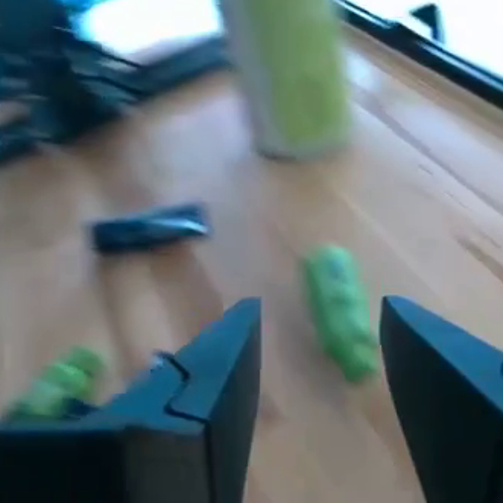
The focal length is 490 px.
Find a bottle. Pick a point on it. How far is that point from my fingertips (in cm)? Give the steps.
Where the fingertips would meet: pixel (329, 311), depth ≈ 10.9 cm
Bottle: pixel (280, 17), depth ≈ 37.7 cm
Ahead = object depth - fingertip depth = 37.7 - 10.9 = 26.8 cm
Right of the fingertips ≈ -1.2 cm
Down from the fingertips ≈ -18.1 cm
Total distance = √(ahead² + right² + down²) = √(26.8² + (-1.2)² + (-18.1)²) = 32.4 cm
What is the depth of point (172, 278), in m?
0.405
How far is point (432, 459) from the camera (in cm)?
7.9
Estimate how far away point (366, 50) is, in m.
0.591
